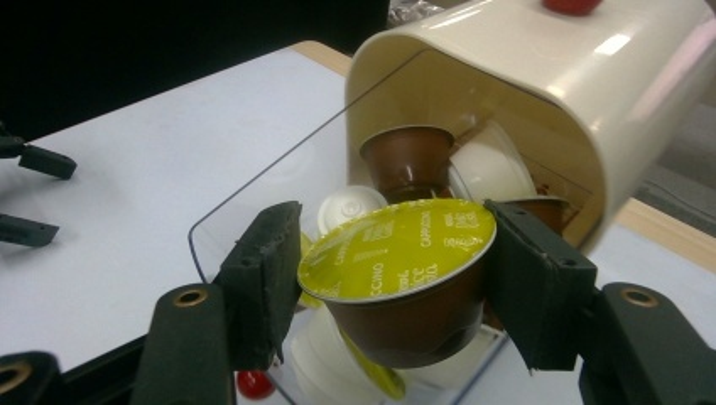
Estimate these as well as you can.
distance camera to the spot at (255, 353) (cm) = 7.3
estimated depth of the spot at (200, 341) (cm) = 5.5
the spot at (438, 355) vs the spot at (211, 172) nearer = spot at (438, 355)
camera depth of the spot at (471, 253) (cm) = 7.9
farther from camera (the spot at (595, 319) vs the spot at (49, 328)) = spot at (49, 328)
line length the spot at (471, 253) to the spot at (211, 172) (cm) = 34.4
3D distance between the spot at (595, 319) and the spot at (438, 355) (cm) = 3.3
